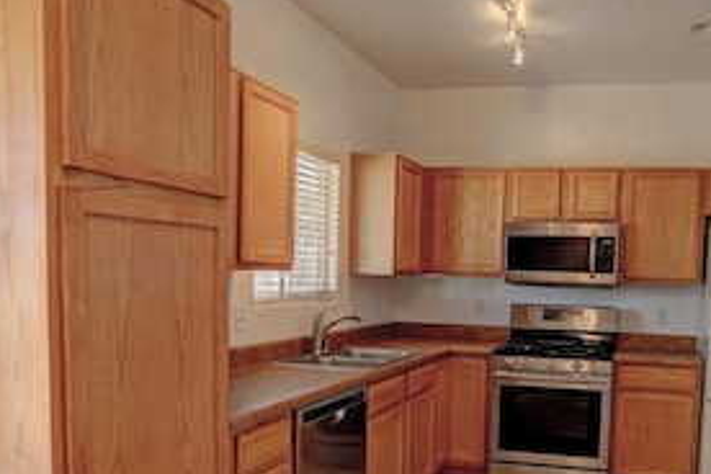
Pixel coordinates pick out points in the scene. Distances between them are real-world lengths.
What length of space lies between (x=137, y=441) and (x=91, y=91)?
0.87 m

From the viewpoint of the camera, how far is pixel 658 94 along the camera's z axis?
4.46m

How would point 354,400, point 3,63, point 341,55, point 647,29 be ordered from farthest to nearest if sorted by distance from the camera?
point 341,55
point 647,29
point 354,400
point 3,63

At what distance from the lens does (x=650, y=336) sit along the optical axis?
4.26 m

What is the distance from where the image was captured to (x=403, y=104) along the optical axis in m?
5.29

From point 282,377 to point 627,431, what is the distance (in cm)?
226

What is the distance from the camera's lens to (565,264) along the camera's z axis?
4200mm

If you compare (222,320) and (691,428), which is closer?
(222,320)

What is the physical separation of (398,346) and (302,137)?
148 cm

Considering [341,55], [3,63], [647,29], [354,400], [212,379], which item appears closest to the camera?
[3,63]

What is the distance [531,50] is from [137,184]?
3002 millimetres

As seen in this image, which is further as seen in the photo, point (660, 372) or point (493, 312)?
point (493, 312)

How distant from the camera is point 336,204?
432 cm

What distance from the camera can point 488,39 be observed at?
399cm

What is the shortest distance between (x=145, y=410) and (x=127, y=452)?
11 cm

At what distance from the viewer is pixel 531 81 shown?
15.6 feet

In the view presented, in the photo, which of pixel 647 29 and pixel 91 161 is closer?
pixel 91 161

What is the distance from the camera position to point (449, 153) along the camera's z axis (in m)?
5.09

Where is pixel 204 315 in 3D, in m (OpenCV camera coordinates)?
(-0.42, 0.25, 2.06)

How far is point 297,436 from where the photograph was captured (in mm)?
2514

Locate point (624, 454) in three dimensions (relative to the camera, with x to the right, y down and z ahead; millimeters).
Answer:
(1750, 1413, 3722)

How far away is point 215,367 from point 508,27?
260 centimetres

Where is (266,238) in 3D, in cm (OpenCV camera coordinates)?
(-34, 3, 293)
